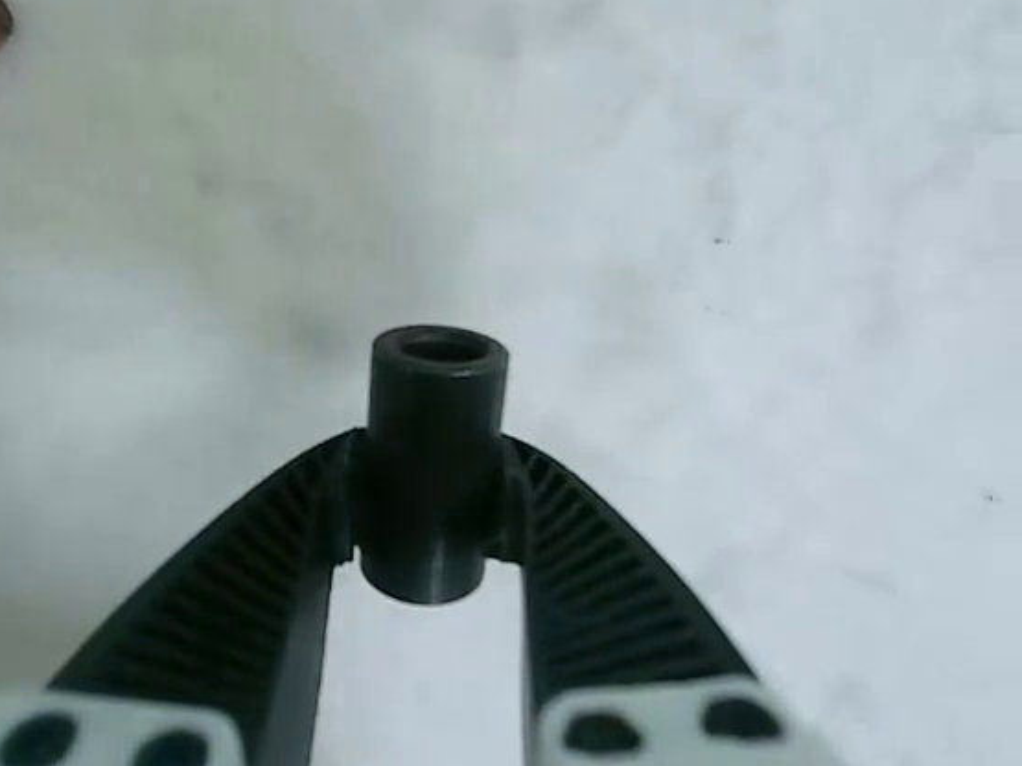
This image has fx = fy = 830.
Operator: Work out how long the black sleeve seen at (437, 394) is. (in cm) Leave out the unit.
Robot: 4.1
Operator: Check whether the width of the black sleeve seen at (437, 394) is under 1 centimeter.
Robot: no
